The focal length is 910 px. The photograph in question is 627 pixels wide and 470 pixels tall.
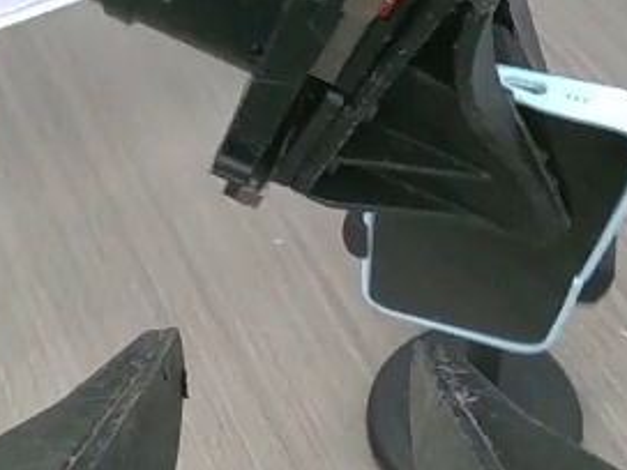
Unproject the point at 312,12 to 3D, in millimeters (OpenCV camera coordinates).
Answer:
(0, -44, 178)

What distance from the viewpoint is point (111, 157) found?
596 mm

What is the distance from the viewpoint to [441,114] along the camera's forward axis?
0.23m

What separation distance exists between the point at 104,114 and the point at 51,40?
0.289 feet

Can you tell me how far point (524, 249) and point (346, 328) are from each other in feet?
0.80

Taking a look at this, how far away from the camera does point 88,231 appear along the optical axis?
56.3 centimetres

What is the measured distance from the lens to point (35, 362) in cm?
51.3

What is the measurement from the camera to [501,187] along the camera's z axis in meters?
0.25

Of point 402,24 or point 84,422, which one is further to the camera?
point 402,24

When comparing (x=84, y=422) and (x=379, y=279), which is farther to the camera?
(x=379, y=279)

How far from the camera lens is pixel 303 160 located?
235 millimetres

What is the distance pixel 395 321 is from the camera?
1.711ft

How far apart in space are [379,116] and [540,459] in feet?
0.50

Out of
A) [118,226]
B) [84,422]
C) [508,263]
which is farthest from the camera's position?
[118,226]

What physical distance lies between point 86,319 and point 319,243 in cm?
14.6

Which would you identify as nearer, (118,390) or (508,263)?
(118,390)

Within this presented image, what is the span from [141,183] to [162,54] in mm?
116

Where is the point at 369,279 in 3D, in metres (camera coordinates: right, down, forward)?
(0.021, 0.017, 0.335)

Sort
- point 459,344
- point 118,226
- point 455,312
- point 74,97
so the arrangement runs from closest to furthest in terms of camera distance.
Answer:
point 455,312
point 459,344
point 118,226
point 74,97

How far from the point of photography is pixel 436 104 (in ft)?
0.73

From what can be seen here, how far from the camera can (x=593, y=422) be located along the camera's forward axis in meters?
0.48

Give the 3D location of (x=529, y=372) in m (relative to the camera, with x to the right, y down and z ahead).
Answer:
(0.118, 0.075, 0.493)

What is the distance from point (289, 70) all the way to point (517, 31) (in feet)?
0.23
